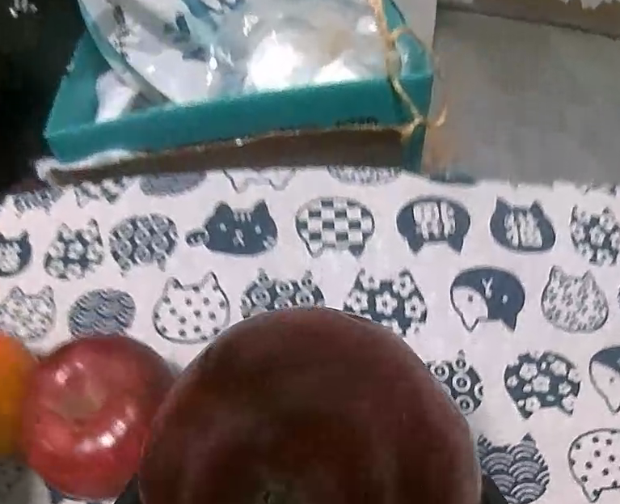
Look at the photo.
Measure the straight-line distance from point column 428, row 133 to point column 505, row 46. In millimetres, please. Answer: 1006 millimeters
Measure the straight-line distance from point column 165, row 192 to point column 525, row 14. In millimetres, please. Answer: 1553 millimeters
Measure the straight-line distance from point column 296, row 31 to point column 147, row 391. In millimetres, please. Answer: 371 millimeters
